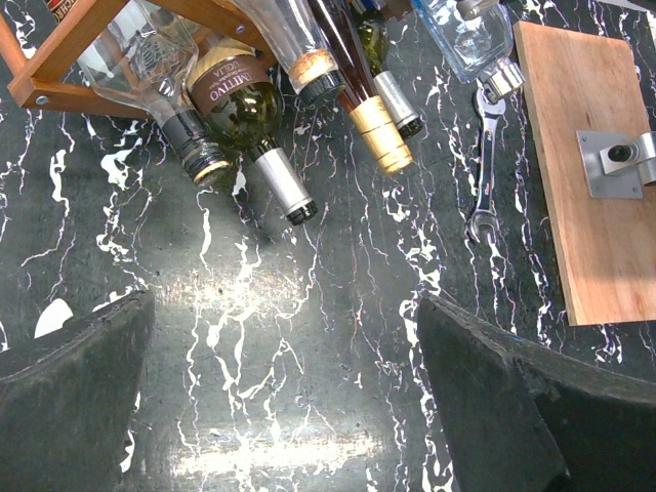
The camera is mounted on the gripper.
### Looking at the fingertips, which is closer: the wine rack at (38, 89) or the dark bottle at (370, 19)? Use a full sentence.
Of the wine rack at (38, 89) and the dark bottle at (370, 19), the one with less distance to the fingertips is the wine rack.

### Need the left-right offset of the wine bottle at (361, 101) wrt the fingertips. Use a full sentence.
The TCP must translate sideways to align with the wine bottle at (361, 101), by 2.4 in right.

### The dark-labelled bottle at (137, 60), left of the hand or right of it? Tell me briefly.
The dark-labelled bottle at (137, 60) lies to the gripper's left.

### What's the forward offset of the wine bottle at (361, 101) from the fingertips along the tool axis? Use a full sentence.
Moving straight along its axis, the tool tip reaches the level of the wine bottle at (361, 101) after 9.6 in.

